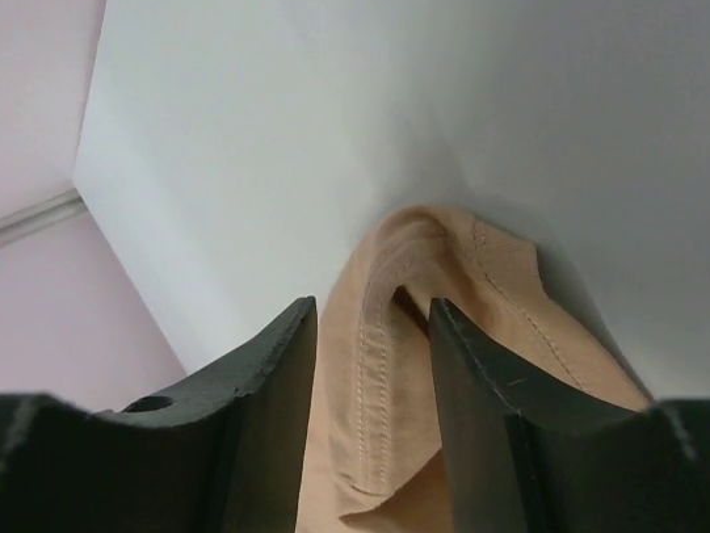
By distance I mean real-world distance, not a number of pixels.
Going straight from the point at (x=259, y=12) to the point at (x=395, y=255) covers 0.114 m.
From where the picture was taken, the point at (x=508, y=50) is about 0.121 m away.
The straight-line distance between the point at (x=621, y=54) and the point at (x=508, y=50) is 0.028 m.
